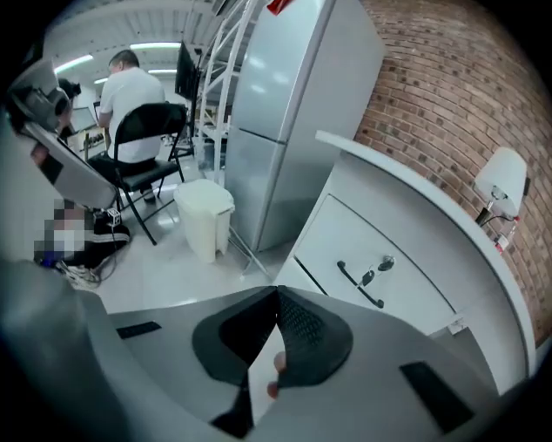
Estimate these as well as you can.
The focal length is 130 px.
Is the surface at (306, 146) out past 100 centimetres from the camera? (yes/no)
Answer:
no
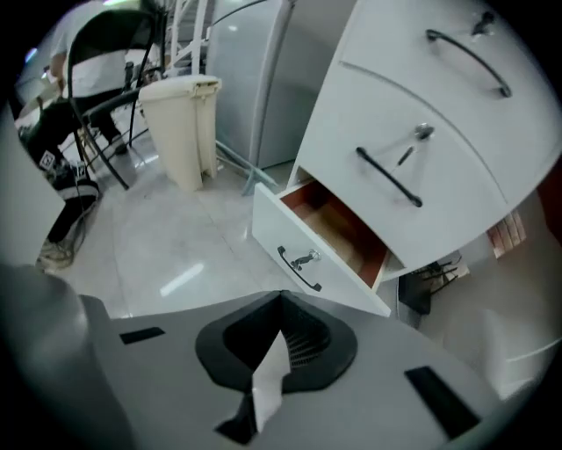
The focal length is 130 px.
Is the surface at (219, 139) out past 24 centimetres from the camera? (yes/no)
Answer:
yes
